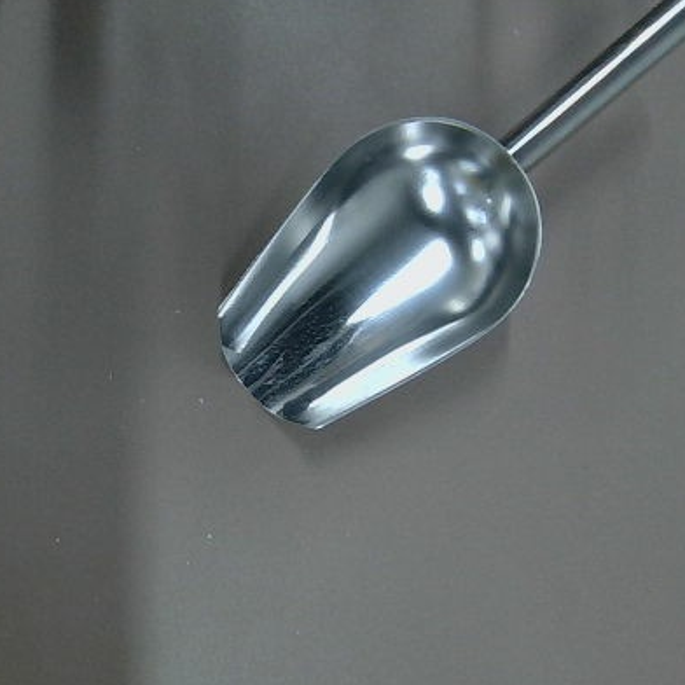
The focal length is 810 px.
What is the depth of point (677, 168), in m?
0.377
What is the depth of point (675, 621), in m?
0.380
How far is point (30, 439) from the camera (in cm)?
37.8
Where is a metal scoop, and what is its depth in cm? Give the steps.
Pixel: (381, 294)
Edge pixels: (399, 121), (537, 259)
Span in the image = √((537 − 399)² + (259 − 121)²) = 195 px
Actual span ≈ 8.2 cm
Distance = focal length × actual span ÷ span in the image = 810 × 8.2 ÷ 195 = 34.1 cm
